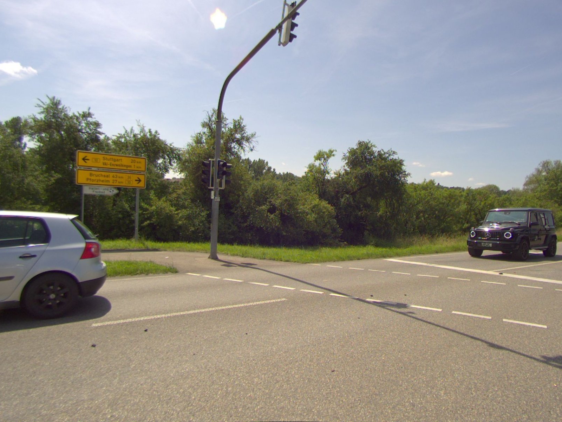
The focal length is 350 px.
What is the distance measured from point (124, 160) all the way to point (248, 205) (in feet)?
26.0

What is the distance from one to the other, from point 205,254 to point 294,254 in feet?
10.4

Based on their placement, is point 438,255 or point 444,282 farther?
point 438,255

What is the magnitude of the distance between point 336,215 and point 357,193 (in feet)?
11.7

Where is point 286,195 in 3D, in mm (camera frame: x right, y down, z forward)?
(291, -826, 19357)

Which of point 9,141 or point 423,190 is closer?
point 9,141

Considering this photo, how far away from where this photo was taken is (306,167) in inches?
984

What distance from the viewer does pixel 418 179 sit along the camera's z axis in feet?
105

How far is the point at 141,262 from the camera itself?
18.6ft

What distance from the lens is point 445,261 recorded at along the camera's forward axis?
1140 cm

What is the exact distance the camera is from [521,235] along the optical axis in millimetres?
12896

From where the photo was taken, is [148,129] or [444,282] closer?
[444,282]

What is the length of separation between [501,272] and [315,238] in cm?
1481

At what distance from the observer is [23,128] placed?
17.3m

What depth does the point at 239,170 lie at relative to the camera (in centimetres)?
2271

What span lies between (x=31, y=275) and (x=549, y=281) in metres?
10.3

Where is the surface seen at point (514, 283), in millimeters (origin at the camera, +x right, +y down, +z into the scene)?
(5183, 1556, 7555)

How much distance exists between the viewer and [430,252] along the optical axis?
14203 millimetres

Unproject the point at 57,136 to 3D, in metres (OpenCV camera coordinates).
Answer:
(-12.15, -3.88, 19.10)

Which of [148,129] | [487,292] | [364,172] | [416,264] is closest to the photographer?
[487,292]

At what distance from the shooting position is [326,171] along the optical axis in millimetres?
24812

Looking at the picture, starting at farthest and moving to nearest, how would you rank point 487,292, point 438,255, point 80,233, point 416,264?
point 438,255, point 416,264, point 487,292, point 80,233

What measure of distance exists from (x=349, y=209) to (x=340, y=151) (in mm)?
4351
